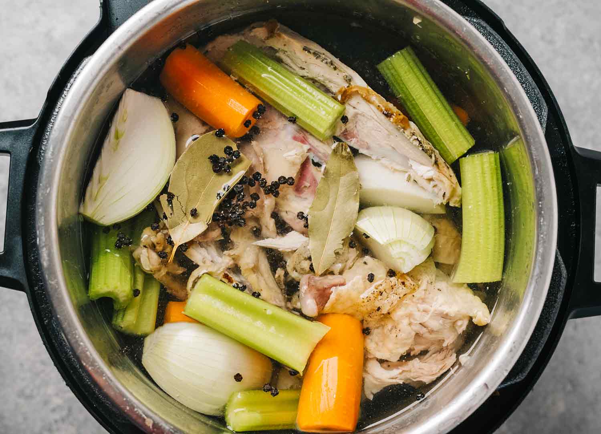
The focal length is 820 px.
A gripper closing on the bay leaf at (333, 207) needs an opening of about 2.3 cm.
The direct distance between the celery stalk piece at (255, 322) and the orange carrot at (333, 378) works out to 4.7 cm.
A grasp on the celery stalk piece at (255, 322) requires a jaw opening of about 2.3 cm.
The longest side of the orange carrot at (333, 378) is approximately 5.8 cm.
